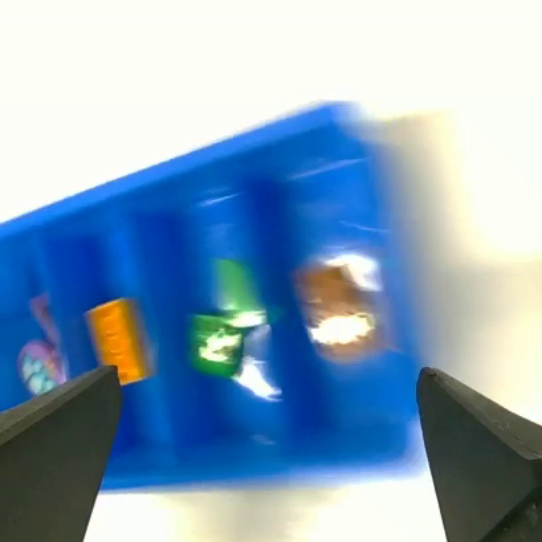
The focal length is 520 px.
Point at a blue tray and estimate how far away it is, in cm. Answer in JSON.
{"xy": [294, 188], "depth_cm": 35.8}
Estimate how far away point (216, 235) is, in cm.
38.2
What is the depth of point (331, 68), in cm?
34.8
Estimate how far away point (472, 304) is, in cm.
32.6
